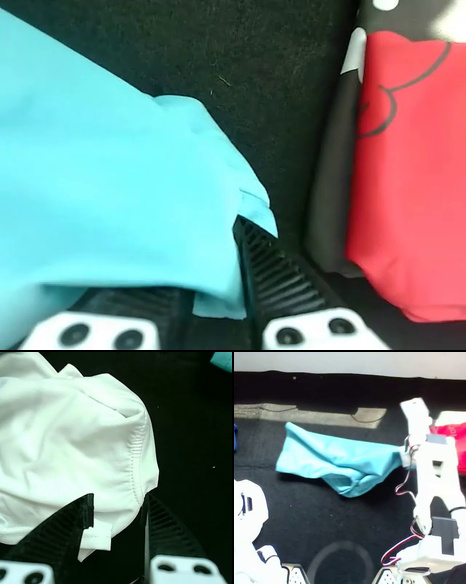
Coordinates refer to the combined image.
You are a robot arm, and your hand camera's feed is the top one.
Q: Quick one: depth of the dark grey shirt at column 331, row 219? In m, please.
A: 0.168 meters
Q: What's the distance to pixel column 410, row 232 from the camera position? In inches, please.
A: 5.4 inches
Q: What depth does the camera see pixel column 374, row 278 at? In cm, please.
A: 13.9 centimeters
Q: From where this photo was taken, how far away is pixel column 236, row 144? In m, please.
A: 0.181 meters
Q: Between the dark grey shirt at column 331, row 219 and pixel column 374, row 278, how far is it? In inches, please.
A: 1.4 inches
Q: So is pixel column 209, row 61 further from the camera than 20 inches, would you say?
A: no
